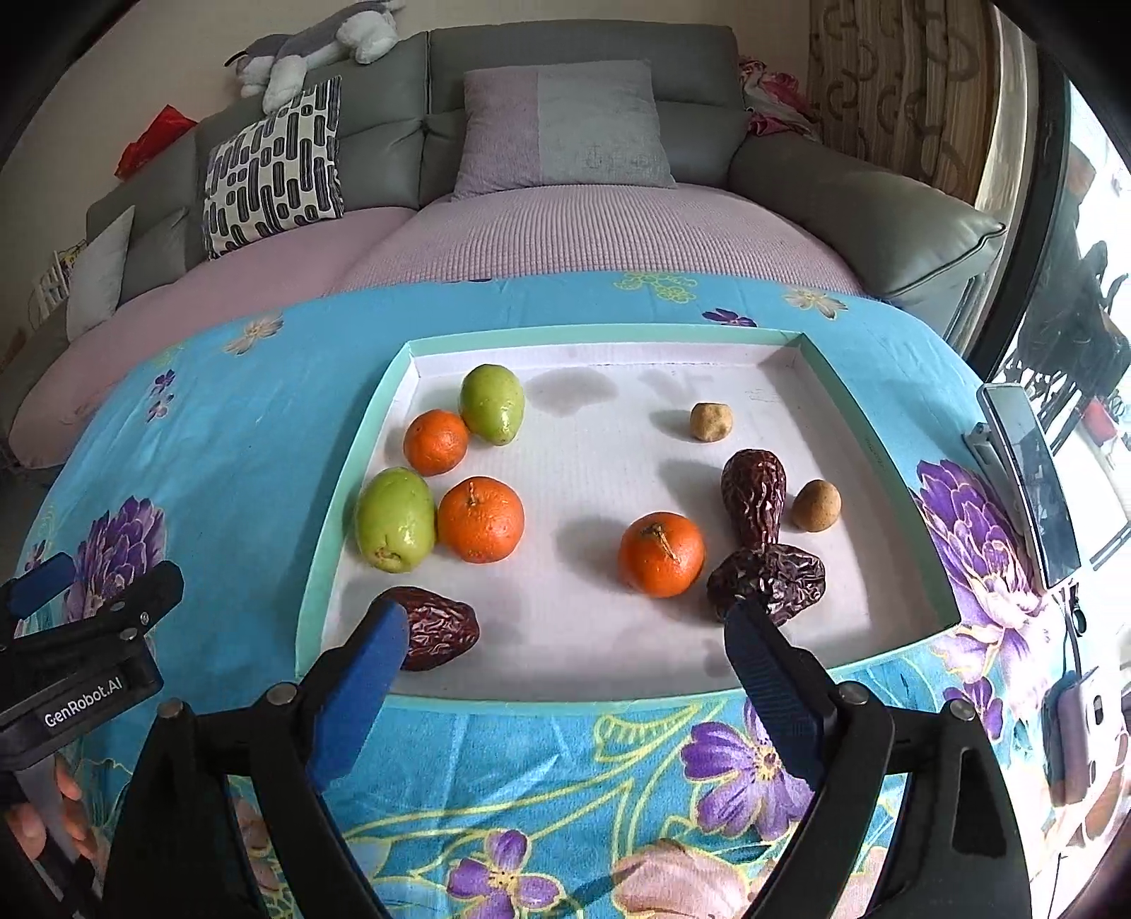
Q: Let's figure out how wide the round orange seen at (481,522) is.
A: 3.8 cm
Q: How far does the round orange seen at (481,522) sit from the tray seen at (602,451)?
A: 9.1 cm
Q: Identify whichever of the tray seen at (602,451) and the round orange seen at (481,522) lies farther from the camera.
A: the tray
